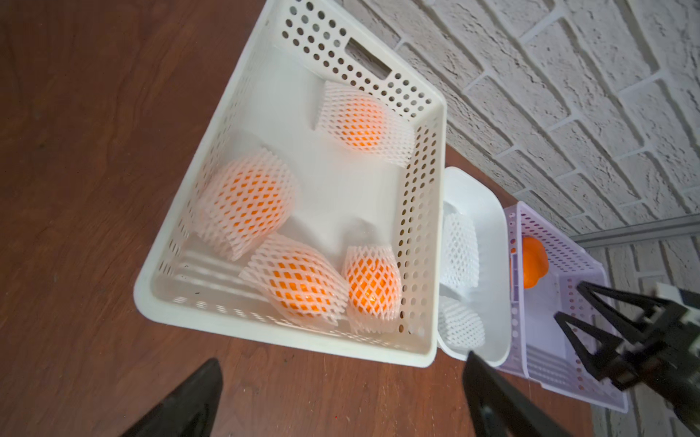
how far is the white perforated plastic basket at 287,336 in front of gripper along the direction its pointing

Around 65 millimetres.

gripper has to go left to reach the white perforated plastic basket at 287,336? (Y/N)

Y.

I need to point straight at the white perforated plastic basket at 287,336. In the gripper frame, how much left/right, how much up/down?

Left: 42 millimetres, then down: 63 millimetres.

